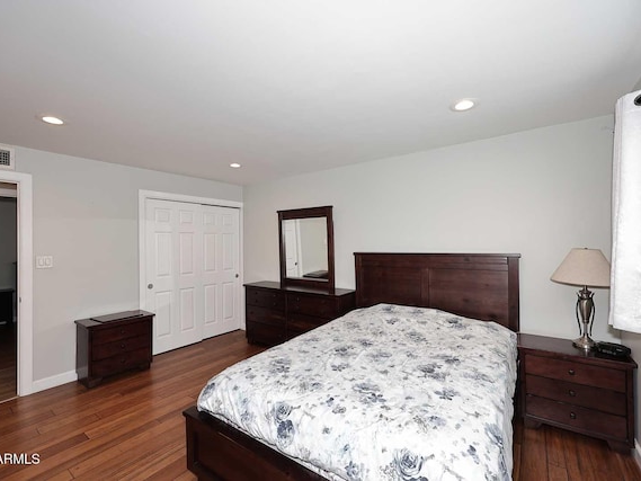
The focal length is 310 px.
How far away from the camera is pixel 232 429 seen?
5.55 ft

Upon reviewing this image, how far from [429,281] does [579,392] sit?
1.36 m

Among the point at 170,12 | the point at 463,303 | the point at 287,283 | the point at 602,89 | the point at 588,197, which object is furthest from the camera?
the point at 287,283

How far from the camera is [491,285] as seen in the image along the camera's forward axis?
9.28 feet

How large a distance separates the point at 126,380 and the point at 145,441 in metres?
1.25

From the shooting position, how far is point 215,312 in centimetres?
467

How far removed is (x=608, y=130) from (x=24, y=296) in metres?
5.22

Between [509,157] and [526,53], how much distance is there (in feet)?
4.61

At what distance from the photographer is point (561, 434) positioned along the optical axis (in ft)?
7.28

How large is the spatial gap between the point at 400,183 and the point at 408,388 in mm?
2342

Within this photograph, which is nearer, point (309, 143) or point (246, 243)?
point (309, 143)

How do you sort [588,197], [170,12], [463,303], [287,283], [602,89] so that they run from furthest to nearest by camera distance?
[287,283] > [463,303] > [588,197] > [602,89] > [170,12]

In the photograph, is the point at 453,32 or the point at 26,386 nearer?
the point at 453,32

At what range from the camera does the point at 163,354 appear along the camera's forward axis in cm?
396

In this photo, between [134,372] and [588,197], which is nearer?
[588,197]

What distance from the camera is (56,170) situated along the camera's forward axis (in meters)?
3.13

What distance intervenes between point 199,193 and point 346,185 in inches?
83.6

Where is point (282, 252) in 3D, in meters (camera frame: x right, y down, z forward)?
(-0.55, 0.18, 4.42)

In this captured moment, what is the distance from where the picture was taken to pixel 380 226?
3574mm

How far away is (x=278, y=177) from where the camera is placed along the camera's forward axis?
4414 mm

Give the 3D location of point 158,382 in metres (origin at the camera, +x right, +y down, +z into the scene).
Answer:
(-1.65, 1.45, 3.15)

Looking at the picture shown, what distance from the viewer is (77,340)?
3.25m

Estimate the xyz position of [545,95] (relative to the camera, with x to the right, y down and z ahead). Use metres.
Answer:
(1.47, -0.95, 2.03)
